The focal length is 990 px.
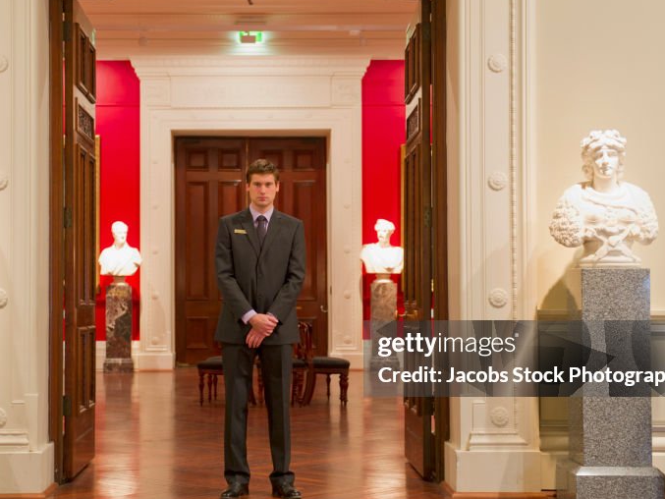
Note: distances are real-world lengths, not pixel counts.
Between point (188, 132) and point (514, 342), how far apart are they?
908 cm

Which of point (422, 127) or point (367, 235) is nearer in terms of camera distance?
point (422, 127)

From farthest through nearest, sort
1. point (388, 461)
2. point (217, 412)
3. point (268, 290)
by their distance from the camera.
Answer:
point (217, 412) > point (388, 461) > point (268, 290)

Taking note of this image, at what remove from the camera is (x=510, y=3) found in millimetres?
5759

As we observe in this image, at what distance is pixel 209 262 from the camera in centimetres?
1443

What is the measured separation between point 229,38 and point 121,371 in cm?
477

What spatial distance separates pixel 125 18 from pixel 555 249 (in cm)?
811

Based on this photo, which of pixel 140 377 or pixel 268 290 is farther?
pixel 140 377

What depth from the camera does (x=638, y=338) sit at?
5.35m

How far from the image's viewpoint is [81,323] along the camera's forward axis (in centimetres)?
622

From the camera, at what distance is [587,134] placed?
5894 mm

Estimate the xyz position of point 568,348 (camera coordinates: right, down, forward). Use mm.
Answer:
(1282, 538, 5507)

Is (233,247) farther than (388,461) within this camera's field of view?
No

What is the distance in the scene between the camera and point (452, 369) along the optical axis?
5883 mm

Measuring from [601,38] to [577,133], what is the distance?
57 cm

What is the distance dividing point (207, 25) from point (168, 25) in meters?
0.50

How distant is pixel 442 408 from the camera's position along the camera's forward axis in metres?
5.96

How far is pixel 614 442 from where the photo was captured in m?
5.35

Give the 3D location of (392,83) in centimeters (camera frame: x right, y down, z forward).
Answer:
(84, -236, 1412)

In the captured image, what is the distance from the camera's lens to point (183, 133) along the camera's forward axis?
1400cm

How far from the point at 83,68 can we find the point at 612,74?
10.7ft

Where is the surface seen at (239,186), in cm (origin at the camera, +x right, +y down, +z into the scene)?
(-136, -92, 1440)

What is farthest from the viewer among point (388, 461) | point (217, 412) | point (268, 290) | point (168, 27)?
point (168, 27)
